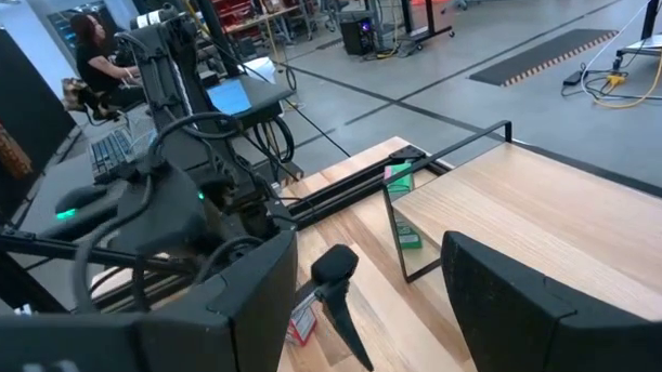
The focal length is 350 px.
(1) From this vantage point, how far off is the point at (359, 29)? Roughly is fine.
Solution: 496 centimeters
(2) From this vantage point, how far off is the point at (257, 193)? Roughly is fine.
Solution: 63 centimeters
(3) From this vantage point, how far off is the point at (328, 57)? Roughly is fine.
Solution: 555 centimeters
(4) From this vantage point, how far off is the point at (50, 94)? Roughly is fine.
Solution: 449 centimeters
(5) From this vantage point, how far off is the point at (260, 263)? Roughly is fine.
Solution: 8 centimeters
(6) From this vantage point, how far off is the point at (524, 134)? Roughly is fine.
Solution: 248 centimeters
